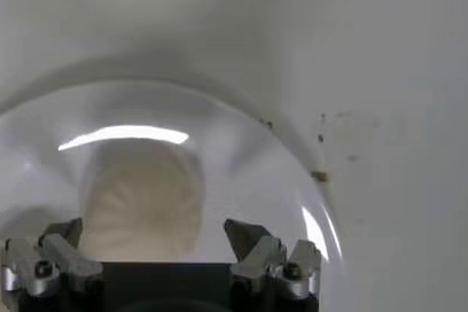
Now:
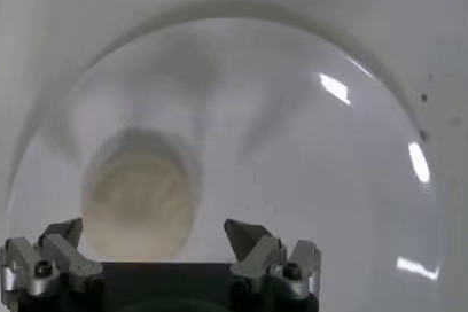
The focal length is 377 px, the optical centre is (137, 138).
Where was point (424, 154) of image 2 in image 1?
[321, 195]
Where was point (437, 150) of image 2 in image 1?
[338, 188]
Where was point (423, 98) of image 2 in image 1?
[320, 138]
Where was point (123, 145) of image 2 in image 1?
[7, 223]
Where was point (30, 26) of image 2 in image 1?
out of view
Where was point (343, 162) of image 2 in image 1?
[247, 213]
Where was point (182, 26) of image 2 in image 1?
[59, 92]
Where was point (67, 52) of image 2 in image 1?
out of view
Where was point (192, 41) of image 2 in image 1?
[70, 106]
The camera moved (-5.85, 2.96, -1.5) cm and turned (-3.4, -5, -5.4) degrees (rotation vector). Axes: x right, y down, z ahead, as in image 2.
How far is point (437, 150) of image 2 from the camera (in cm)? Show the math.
Same point in image 1: (338, 188)
Lens distortion: small
With the camera's turn undone = (338, 188) rotated by (3.4, 5, 5.4) degrees = (376, 188)
Shift in x = 376 - 437 = -61 px
Pixels from centre = 376 - 137 = 239 px
Depth = (focal length · move right - pixels from centre · move ahead) / shift = (377 · (-5.85) - 239 · (-1.5)) / (-61) = (-2205.45 - (-358.5)) / (-61) = -1846.95 / (-61) = 30.3 cm
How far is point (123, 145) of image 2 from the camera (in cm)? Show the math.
Same point in image 1: (7, 223)
Lens distortion: small
With the camera's turn undone = (7, 223) rotated by (3.4, 5, 5.4) degrees = (38, 187)
Shift in x = 38 - 123 = -85 px
Pixels from centre = 38 - 137 = -99 px
Depth = (focal length · move right - pixels from centre · move ahead) / shift = (377 · (-5.85) - (-99) · (-1.5)) / (-85) = (-2205.45 - 148.5) / (-85) = -2353.95 / (-85) = 27.7 cm
